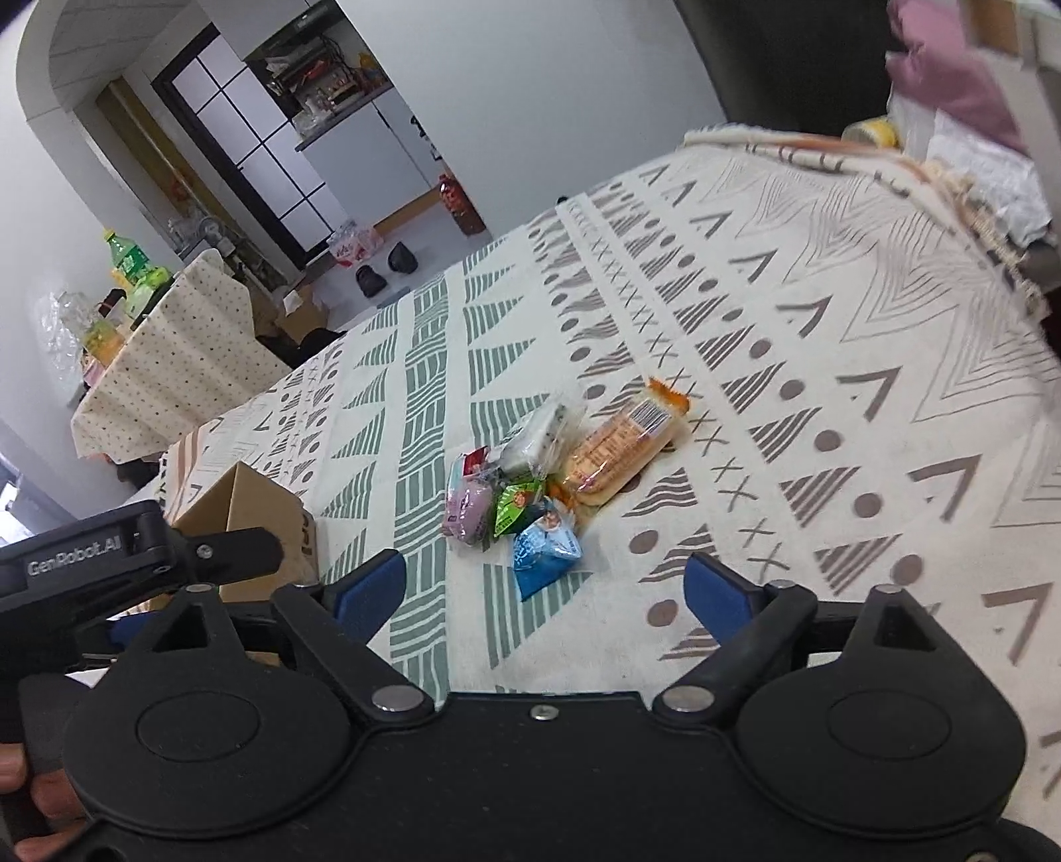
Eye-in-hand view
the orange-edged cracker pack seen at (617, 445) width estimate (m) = 0.039
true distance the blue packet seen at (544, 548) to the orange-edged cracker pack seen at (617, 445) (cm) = 7.7
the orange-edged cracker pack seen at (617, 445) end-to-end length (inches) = 3.7
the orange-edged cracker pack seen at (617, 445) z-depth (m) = 0.300
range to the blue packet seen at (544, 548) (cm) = 27.3
